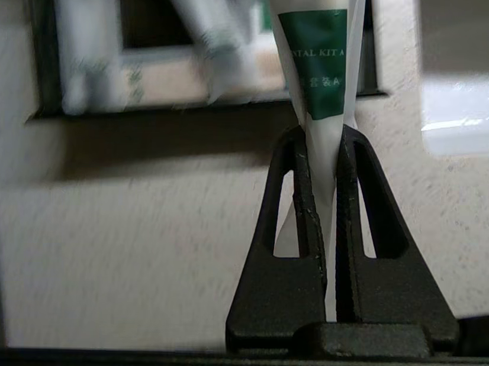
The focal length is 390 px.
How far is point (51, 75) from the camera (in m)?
0.235
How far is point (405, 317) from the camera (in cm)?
7.1
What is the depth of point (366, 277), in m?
0.079
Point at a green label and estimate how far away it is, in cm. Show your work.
Location: (314, 28)
Endpoints: (312, 10), (318, 119)
Apparent size = √((318 − 312)² + (119 − 10)²) = 109 px
Physical size ≈ 3.1 cm
Distance = focal length × physical size / apparent size = 390 × 3.1 / 109 = 11.1 cm
